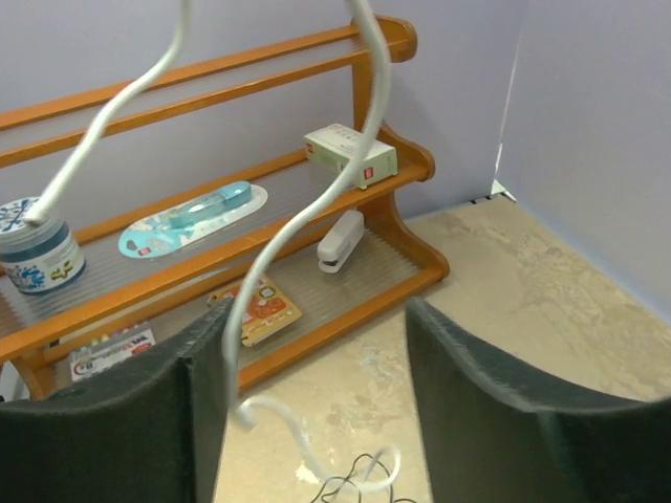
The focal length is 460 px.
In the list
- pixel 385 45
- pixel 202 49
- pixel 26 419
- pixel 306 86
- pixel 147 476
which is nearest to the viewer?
pixel 26 419

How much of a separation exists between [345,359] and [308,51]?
355 millimetres

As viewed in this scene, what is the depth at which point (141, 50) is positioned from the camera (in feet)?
1.655

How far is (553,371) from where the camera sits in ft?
1.636

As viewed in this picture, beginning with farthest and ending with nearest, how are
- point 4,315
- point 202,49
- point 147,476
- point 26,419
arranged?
1. point 202,49
2. point 4,315
3. point 147,476
4. point 26,419

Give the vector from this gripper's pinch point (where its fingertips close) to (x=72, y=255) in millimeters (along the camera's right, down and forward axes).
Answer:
(-244, -14, 273)

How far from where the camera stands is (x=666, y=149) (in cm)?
50.0

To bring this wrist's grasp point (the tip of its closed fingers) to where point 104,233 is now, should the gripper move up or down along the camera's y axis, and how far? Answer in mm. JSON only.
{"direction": "up", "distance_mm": 37}

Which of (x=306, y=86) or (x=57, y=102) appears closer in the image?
(x=57, y=102)

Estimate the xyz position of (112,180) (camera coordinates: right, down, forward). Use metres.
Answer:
(-0.287, -0.091, 0.578)

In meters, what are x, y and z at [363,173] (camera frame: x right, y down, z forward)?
(0.030, -0.085, 0.501)

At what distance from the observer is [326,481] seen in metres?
0.417

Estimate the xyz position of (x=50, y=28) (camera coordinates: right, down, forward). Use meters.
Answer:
(-0.295, -0.231, 0.464)

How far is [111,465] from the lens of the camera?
0.059m

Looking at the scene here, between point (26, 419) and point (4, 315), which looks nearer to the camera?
point (26, 419)

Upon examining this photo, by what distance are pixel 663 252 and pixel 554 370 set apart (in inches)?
7.73

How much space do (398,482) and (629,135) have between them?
46.8cm

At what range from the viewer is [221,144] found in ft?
1.968

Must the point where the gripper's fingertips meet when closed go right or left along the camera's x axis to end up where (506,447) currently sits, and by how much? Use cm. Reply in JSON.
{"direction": "right", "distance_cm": 2.9}

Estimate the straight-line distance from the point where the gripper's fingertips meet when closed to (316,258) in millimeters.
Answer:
506

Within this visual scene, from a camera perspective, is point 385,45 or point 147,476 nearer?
point 147,476

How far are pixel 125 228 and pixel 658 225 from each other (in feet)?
1.990

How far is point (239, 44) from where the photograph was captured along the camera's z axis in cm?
53.7

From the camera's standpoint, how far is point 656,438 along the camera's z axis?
0.041 metres

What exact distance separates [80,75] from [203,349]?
1.697 feet

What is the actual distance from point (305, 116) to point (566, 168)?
0.372 meters

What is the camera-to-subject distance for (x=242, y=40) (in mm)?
535
